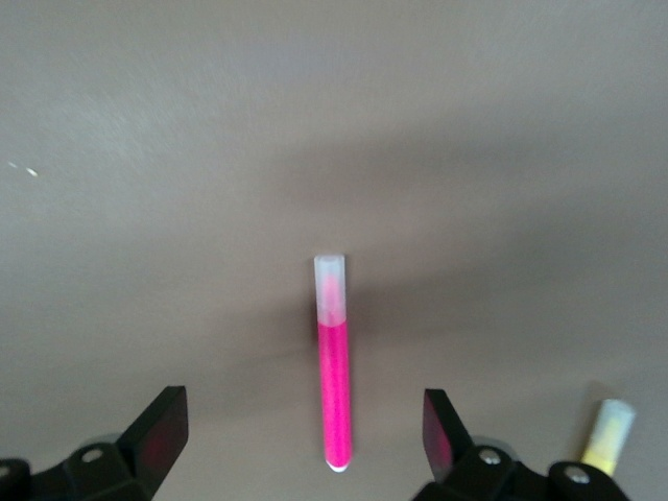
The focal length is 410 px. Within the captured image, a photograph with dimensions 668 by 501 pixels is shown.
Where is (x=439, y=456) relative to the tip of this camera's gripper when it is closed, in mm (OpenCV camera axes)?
(43, 4, -38)

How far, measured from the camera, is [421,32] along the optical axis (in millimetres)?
188

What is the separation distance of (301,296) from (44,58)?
16.4 cm

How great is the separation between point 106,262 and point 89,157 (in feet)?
0.175

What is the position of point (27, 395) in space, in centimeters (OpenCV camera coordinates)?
(-17.5, 8.1, 22.6)

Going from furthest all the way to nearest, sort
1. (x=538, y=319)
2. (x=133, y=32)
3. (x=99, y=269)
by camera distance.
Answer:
(x=538, y=319) > (x=99, y=269) > (x=133, y=32)

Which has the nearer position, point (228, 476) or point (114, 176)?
point (114, 176)

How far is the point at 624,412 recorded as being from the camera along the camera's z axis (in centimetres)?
24.7

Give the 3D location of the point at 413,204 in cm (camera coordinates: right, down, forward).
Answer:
(4.0, -2.5, 20.9)

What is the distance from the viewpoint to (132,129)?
19.2cm

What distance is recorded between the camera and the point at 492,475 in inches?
3.85

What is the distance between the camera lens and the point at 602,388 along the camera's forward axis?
0.806 ft

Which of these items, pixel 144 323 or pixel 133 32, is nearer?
pixel 133 32

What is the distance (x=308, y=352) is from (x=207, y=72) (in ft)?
0.501

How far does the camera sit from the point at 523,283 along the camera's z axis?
0.735 feet

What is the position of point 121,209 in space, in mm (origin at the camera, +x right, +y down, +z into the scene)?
(-108, -22, 202)

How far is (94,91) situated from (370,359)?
0.196m

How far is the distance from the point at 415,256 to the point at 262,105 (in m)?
0.109

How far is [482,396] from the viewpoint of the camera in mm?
242

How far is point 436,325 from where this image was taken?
22.8 centimetres

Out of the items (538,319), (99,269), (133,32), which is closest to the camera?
(133,32)

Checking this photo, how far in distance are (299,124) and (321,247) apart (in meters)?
0.063

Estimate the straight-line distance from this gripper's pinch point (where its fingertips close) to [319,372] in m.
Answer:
0.067

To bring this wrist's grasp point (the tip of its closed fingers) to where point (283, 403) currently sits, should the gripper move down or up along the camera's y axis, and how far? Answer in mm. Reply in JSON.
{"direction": "down", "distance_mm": 29}

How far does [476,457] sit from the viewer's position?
0.105 metres

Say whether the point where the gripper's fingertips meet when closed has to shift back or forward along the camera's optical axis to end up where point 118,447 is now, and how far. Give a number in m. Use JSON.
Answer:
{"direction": "back", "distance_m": 0.051}
